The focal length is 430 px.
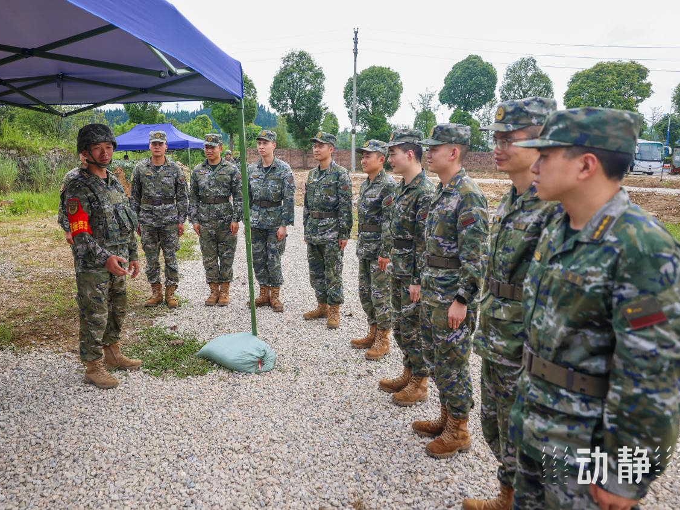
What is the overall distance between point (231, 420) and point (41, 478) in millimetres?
1245

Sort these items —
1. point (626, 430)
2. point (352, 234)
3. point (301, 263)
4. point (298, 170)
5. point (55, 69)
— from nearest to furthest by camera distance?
point (626, 430) → point (55, 69) → point (301, 263) → point (352, 234) → point (298, 170)

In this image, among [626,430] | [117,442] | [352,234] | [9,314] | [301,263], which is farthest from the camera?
[352,234]

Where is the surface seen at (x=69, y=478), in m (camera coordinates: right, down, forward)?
(-1.70, 1.40, 2.67)

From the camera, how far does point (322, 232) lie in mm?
5261

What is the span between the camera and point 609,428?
1.38m

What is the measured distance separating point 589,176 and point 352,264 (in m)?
6.86

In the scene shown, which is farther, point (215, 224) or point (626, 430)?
point (215, 224)

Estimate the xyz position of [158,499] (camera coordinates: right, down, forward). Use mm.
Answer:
(-1074, 1442, 2523)

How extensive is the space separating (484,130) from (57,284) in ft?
22.2

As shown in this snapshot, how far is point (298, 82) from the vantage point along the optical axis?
136 feet

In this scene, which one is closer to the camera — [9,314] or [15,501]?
[15,501]

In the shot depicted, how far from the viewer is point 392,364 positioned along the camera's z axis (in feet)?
14.3

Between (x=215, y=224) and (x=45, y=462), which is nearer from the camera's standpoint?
(x=45, y=462)

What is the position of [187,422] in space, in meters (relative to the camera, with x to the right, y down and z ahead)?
(-1.18, 1.29, 3.31)

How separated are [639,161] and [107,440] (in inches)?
1344

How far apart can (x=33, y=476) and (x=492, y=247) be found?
310 centimetres

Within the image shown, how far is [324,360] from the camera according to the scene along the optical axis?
4439 mm

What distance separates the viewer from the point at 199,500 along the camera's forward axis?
253cm

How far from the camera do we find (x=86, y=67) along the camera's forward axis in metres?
4.01

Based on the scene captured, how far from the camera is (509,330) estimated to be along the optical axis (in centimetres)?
210

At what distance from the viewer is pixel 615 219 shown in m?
1.43

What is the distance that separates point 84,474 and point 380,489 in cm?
187
